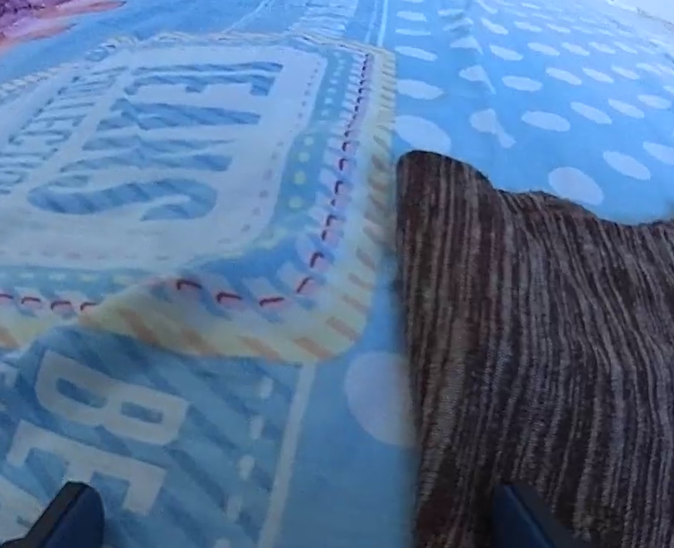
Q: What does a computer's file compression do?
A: It makes files take up less storage space by encoding their data more efficiently.
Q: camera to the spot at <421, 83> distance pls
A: 29.4 cm
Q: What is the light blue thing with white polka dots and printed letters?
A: It is a printed fabric cover, like a bedsheet or blanket.
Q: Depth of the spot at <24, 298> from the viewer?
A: 14.7 cm
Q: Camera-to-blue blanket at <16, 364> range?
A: 12.0 cm
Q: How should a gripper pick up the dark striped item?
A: Pinch a fold or edge, then lift.
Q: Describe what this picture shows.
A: A close view of a striped piece of cloth lying on a patterned fabric with printed letters and spots, with the dark tips of a gripper at the bottom edge.
